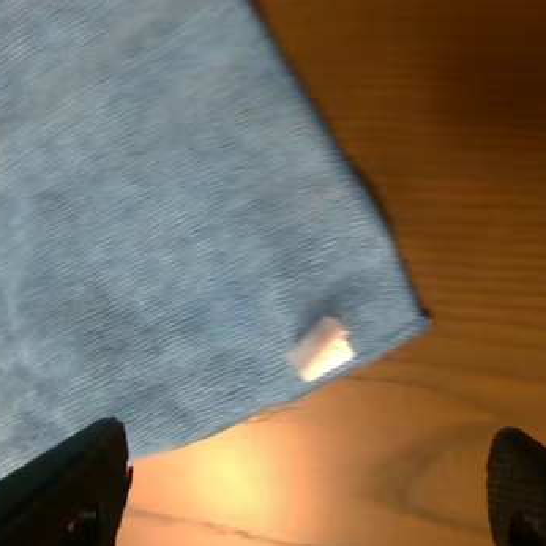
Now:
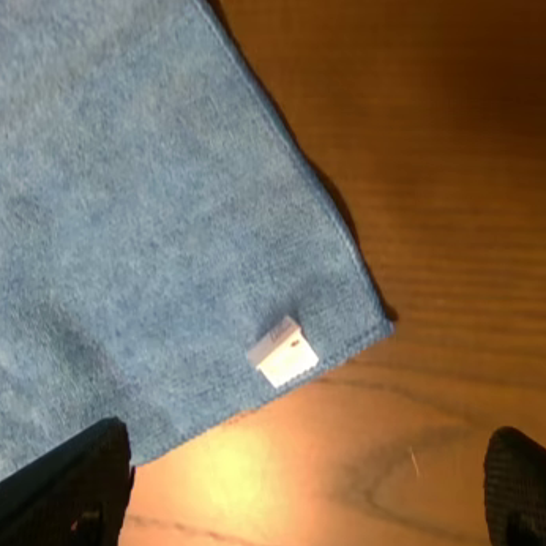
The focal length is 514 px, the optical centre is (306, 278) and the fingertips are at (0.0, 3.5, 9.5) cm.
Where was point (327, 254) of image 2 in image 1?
[365, 250]
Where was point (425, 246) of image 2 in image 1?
[446, 244]
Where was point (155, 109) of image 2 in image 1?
[189, 103]
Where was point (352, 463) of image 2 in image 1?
[384, 461]
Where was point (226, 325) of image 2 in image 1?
[259, 322]
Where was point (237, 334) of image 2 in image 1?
[271, 331]
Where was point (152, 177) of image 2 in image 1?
[185, 171]
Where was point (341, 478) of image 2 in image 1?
[373, 477]
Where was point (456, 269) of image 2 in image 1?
[486, 265]
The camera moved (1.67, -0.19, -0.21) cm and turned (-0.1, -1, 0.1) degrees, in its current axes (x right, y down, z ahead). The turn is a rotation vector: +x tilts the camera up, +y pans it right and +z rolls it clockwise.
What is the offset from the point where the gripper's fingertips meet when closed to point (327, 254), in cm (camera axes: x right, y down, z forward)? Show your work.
In image 1: (365, 250)
Lens distortion: small
Corrected for the turn = (365, 250) rotated by (0.1, 1, -0.1) degrees = (374, 249)
Shift in x = 374 - 327 = 47 px
Pixels from centre = 374 - 306 = 68 px
Depth = (focal length · move right - pixels from centre · move ahead) / shift = (514 · 1.67 - 68 · (-0.21)) / 47 = (858.38 - (-14.28)) / 47 = 872.66 / 47 = 18.6 cm
Right of the camera = (x - centre x) · depth / focal length = (327 - 306) · 18.6 / 514 = 0.8 cm
Down from the camera = (y - centre y) · depth / focal length = (254 - 278) · 18.6 / 514 = -0.9 cm
From the fingertips = (right, down, depth) - fingertips = (0.8, -0.9, 18.6) - (0.0, 3.5, 9.5) = (0.8, -4.4, 9.1) cm
Is that point where the fingertips would close? no
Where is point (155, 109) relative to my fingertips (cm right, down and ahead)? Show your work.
In image 1: (189, 103)
Lens distortion: small
Corrected for the turn = (189, 103) rotated by (0.1, 1, -0.1) degrees = (198, 103)
Shift in x = 198 - 155 = 43 px
Pixels from centre = 198 - 306 = -108 px
Depth = (focal length · move right - pixels from centre · move ahead) / shift = (514 · 1.67 - (-108) · (-0.21)) / 43 = (858.38 - 22.68) / 43 = 835.7 / 43 = 19.4 cm
Right of the camera = (x - centre x) · depth / focal length = (155 - 306) · 19.4 / 514 = -5.7 cm
Down from the camera = (y - centre y) · depth / focal length = (109 - 278) · 19.4 / 514 = -6.4 cm
From the fingertips = (right, down, depth) - fingertips = (-5.7, -6.4, 19.4) - (0.0, 3.5, 9.5) = (-5.7, -9.9, 9.9) cm
Is that point where the fingertips would close? no
